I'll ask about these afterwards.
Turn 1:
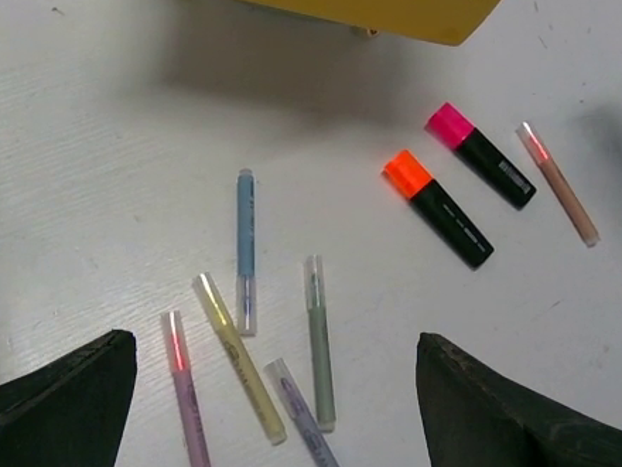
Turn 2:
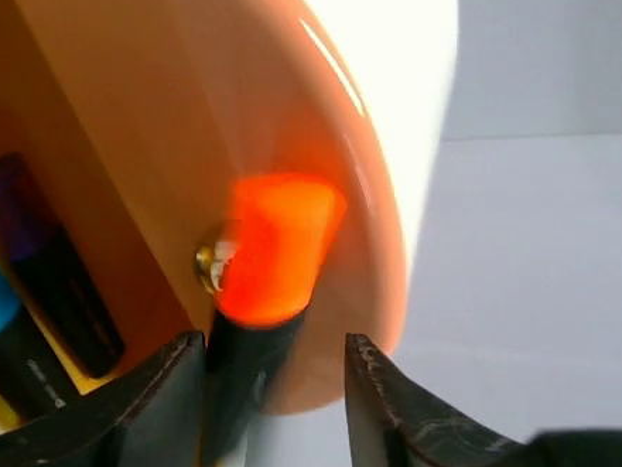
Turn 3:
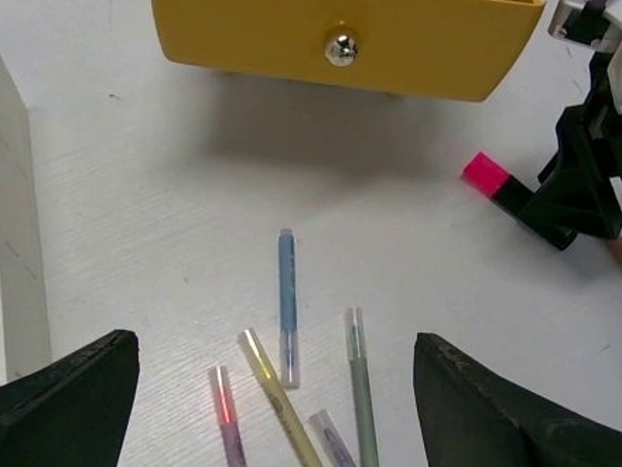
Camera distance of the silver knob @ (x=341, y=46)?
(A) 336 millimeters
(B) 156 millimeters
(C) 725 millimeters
A
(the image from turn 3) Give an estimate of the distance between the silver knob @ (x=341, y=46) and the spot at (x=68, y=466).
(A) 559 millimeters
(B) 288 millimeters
B
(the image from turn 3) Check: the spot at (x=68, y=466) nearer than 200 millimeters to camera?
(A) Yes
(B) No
A
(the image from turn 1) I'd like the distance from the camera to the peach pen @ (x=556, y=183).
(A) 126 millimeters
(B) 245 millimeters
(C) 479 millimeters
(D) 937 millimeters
C
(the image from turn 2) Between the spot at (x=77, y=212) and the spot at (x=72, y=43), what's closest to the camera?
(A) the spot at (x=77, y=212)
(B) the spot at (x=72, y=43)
B
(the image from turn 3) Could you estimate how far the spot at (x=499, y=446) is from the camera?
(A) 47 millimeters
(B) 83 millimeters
B
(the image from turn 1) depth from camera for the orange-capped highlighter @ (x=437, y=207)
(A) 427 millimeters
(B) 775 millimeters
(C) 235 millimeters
A
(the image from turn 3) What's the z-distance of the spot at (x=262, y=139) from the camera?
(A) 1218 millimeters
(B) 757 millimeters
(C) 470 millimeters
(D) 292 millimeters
C
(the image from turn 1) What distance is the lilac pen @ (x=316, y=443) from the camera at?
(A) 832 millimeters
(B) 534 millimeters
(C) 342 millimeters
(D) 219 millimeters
C
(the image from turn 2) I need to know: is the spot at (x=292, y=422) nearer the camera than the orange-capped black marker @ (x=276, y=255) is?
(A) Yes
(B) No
B
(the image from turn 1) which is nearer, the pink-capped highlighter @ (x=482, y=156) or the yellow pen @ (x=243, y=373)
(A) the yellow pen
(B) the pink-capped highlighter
A
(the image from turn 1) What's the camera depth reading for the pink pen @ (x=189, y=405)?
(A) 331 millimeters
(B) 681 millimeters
A
